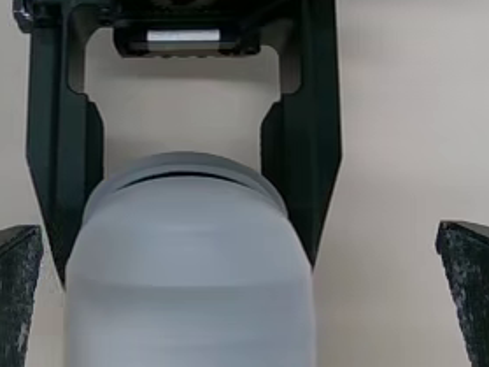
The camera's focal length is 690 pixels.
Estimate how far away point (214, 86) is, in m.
0.212
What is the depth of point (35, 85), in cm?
16.0
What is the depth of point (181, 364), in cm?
11.1
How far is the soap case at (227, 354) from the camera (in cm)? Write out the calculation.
Real size ~ 4.4 cm
Opposite edges: (65, 354), (316, 354)
Apparent size = 316 - 65 = 251 px
Distance from the camera = focal length * real size / apparent size = 690 * 4.4 / 251 = 12.1 cm
